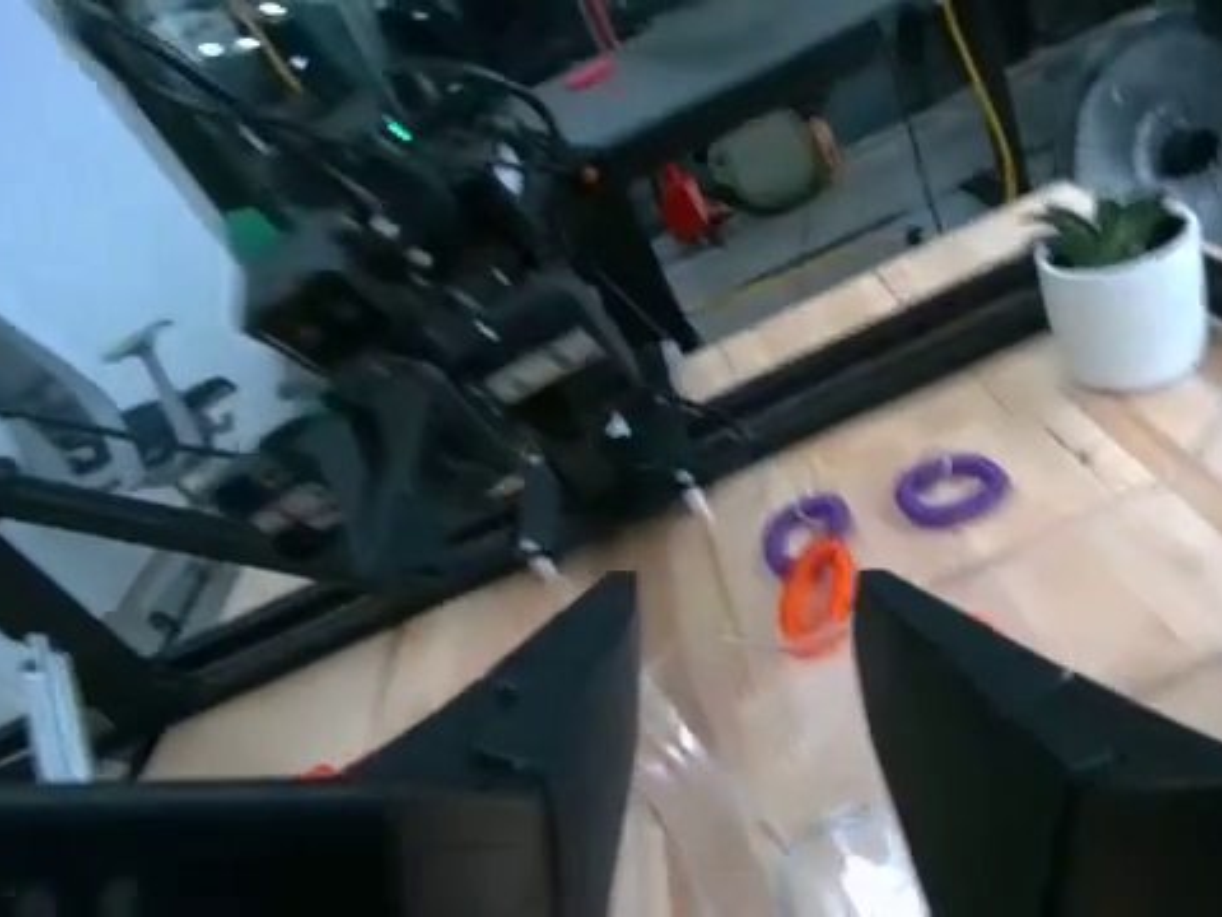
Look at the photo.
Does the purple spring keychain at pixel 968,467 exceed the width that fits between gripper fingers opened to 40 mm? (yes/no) yes
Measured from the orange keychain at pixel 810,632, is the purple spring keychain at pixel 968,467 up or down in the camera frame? up
